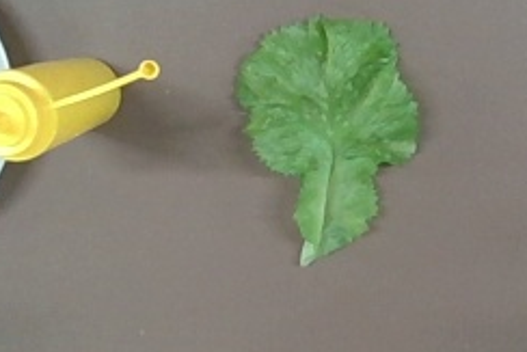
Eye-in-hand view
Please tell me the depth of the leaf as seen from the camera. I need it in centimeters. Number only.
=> 55.4
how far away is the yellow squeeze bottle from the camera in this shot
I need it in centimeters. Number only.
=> 41.9
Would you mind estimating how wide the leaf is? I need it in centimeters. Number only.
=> 10.7
